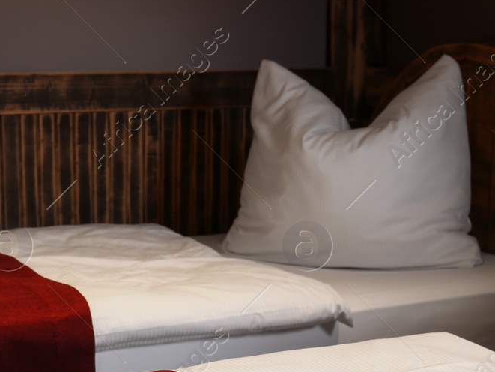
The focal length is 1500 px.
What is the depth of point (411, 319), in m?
2.615
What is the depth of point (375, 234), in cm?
279.9
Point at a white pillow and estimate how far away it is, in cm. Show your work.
Pixel: (359, 178)
Edges: (246, 182), (469, 175)
Apparent span = sqrt((469 - 246)^2 + (182 - 175)^2) = 223 px
True span: about 41.8 cm
Distance = focal length * true span / apparent span = 1500 * 41.8 / 223 = 281.2 cm
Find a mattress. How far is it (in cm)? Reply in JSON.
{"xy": [457, 304], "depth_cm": 264.2}
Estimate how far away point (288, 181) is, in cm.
285.0
